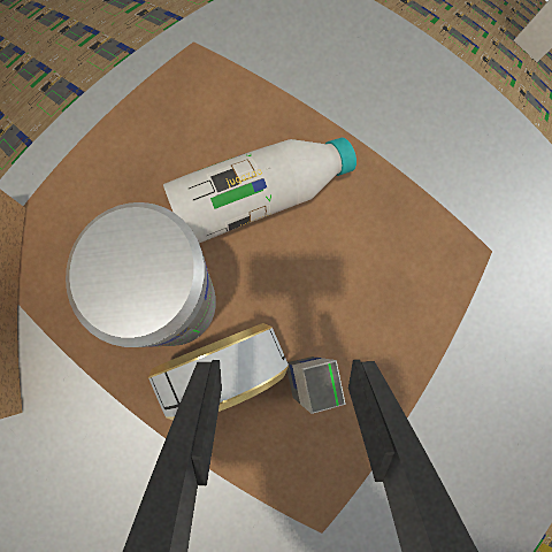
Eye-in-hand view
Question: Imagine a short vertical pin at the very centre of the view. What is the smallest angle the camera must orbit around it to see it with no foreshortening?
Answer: around 77 degrees

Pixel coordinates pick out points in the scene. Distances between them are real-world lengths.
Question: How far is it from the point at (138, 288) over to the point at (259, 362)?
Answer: around 3in

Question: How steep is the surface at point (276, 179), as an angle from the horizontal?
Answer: around 26 degrees

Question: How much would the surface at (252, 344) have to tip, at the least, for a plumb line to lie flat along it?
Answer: around 53 degrees

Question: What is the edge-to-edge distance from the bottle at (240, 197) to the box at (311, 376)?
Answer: around 4in

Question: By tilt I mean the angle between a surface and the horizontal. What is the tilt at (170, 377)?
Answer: around 33 degrees

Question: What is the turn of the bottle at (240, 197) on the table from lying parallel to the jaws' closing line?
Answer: around 25 degrees

